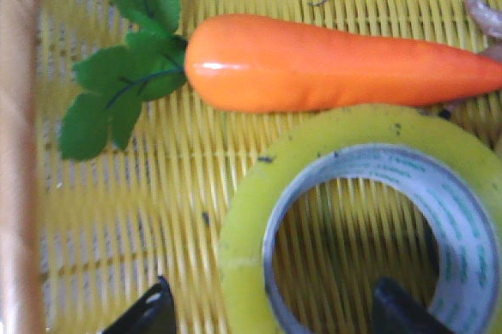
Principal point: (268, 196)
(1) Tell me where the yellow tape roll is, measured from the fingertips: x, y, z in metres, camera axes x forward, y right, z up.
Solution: (0.039, 0.051, 0.049)
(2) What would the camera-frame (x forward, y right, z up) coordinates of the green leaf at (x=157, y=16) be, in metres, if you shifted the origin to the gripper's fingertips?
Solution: (0.070, -0.050, 0.112)
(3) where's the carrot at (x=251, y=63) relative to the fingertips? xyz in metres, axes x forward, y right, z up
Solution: (0.061, -0.008, 0.088)
